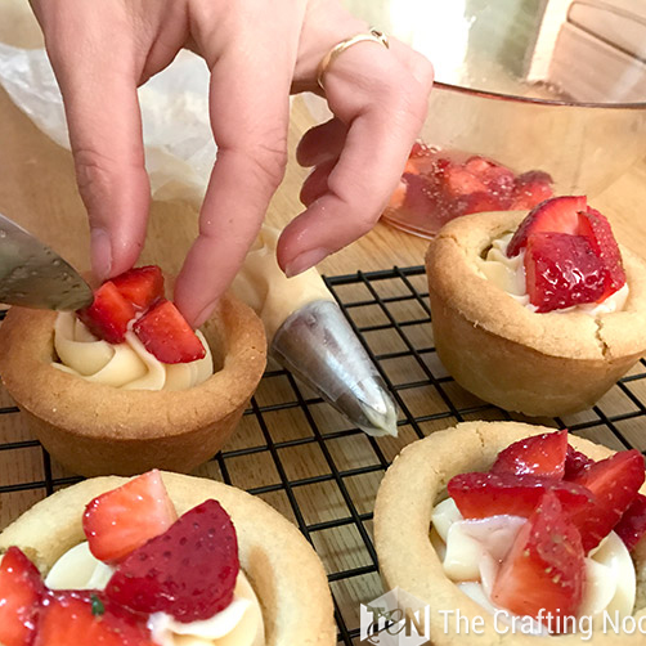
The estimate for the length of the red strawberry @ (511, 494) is three centimetres.
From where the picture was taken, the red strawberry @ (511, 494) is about twenty-six centimetres away.
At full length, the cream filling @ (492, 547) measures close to five centimetres.
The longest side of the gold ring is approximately two centimetres.
